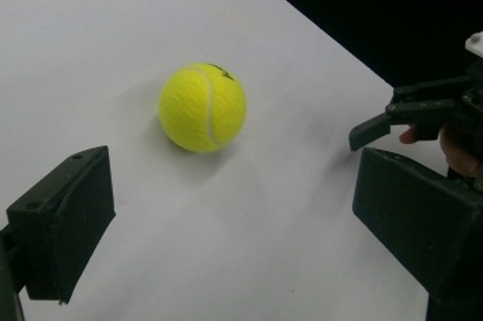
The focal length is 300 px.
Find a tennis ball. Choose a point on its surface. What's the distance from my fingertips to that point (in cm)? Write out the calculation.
Where the fingertips would meet: pixel (229, 163), depth ≈ 11.2 cm
Tennis ball: pixel (202, 101), depth ≈ 19.5 cm
Forward = object depth − fingertip depth = 19.5 − 11.2 = 8.3 cm
Right of the fingertips ≈ -1.0 cm
Down from the fingertips ≈ -3.9 cm
Straight-line distance = √(forward² + right² + down²) = √(8.3² + (-1.0)² + (-3.9)²) = 9.2 cm
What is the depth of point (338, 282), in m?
0.23
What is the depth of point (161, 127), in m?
0.25
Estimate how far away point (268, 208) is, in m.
0.25
